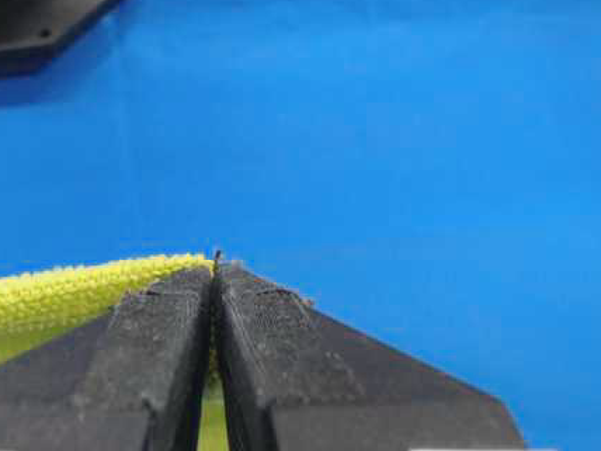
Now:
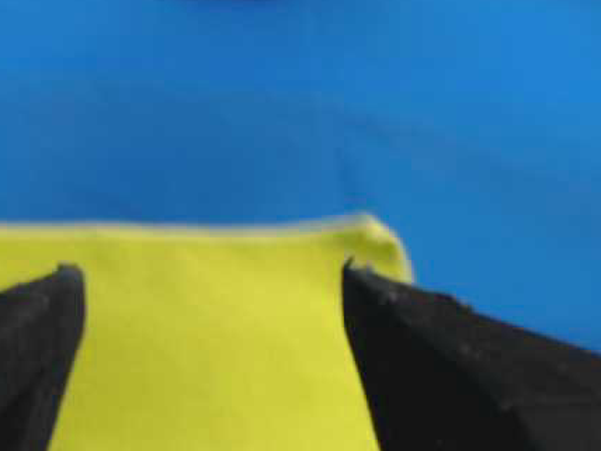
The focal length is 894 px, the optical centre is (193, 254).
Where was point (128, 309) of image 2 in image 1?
out of view
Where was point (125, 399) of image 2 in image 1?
out of view
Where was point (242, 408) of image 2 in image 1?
out of view
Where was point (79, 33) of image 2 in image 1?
out of view
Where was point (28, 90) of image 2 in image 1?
out of view
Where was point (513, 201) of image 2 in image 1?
hidden
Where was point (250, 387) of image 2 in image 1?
out of view
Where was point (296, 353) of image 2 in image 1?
out of view
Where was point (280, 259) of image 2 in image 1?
out of view
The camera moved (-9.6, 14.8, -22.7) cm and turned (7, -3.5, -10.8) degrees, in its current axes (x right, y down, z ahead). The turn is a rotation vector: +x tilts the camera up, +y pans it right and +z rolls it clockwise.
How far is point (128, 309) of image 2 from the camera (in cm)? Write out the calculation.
In image 1: out of view, so can't triangulate
Depth ≈ 43.6 cm
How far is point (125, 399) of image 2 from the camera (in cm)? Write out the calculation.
In image 1: out of view, so can't triangulate
Depth ≈ 40.5 cm
